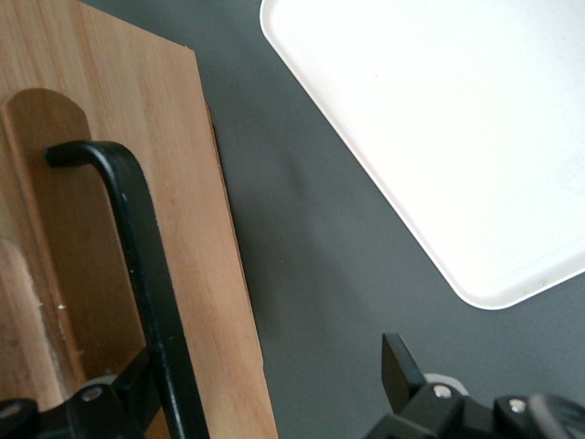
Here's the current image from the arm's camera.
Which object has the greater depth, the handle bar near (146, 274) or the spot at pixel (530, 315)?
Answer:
The spot at pixel (530, 315).
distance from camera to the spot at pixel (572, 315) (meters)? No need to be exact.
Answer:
0.31 m.
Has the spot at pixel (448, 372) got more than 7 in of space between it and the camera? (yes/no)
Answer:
Yes.
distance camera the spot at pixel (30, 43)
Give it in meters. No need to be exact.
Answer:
0.14 m.
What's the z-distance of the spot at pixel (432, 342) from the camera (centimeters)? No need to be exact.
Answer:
37 cm.
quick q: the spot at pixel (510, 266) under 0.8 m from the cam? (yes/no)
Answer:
Yes.
